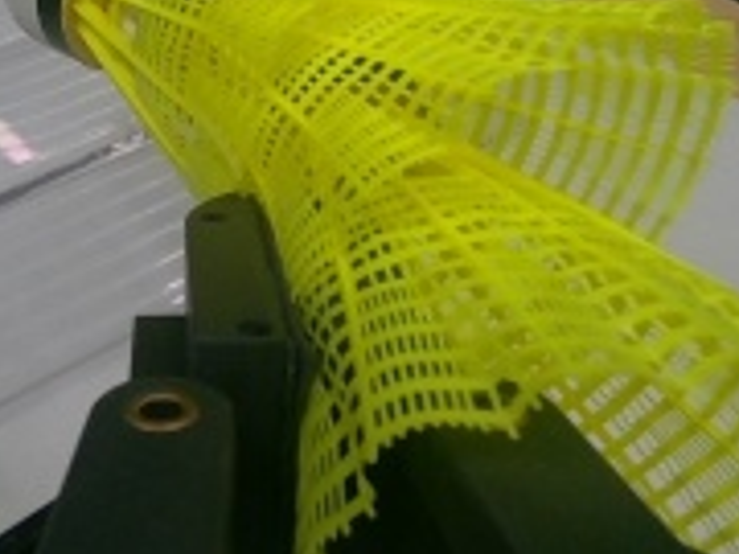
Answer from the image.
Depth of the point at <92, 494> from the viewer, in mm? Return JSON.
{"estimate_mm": 60}
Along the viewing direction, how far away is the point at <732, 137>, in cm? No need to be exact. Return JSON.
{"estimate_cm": 36}
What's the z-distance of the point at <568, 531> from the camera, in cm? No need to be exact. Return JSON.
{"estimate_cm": 6}
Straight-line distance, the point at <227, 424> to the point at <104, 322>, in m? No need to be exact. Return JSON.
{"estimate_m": 0.20}
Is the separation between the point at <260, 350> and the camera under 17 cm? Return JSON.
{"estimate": true}
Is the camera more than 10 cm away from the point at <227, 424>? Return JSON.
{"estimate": false}
